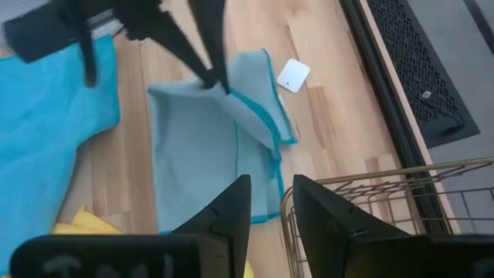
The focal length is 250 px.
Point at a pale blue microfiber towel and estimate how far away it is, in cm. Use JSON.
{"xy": [55, 112], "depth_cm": 33.2}
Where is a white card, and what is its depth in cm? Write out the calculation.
Position in the image: (294, 74)
Opposite edges: (283, 69), (303, 81)
Apparent span = √((303 - 283)² + (81 - 69)²) = 23 px
Real span ≈ 3.4 cm
Depth = focal length × real span / apparent span = 250 × 3.4 / 23 = 37.0 cm
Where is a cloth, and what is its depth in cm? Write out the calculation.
Position in the image: (220, 132)
Opposite edges: (152, 147), (293, 132)
Apparent span = √((293 - 152)² + (147 - 132)²) = 142 px
Real span ≈ 18.8 cm
Depth = focal length × real span / apparent span = 250 × 18.8 / 142 = 33.1 cm
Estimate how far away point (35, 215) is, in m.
0.283
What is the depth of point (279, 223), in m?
0.310
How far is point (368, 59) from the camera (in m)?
0.365
